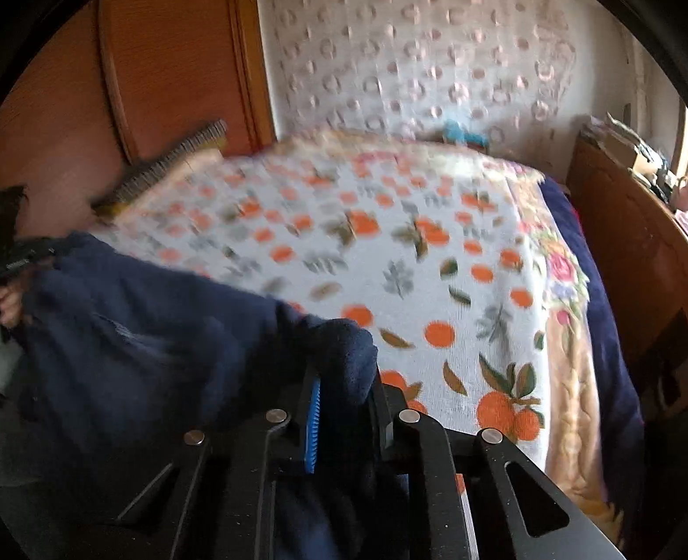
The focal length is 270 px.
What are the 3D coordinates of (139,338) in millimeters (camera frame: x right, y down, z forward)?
(-127, 34, 132)

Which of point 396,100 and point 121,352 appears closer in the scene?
point 121,352

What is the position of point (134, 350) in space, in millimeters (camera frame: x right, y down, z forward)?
(-127, 40, 125)

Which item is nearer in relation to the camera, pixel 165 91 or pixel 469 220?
pixel 469 220

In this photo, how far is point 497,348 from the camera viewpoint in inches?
5.68

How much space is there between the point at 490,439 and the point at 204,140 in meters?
0.59

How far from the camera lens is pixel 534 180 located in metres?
0.87

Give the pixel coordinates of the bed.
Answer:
(388, 260)

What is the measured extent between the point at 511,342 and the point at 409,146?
1.18 metres

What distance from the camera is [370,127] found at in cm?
168.1

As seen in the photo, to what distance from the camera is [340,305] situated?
17.1 centimetres

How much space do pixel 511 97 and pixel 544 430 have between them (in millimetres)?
1832

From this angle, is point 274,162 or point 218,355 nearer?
point 218,355

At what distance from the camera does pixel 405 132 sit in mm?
1617

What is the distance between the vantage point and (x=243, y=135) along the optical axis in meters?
1.10

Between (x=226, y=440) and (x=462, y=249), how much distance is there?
0.671 ft

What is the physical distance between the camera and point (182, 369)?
0.384ft

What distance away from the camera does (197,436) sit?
0.199 ft
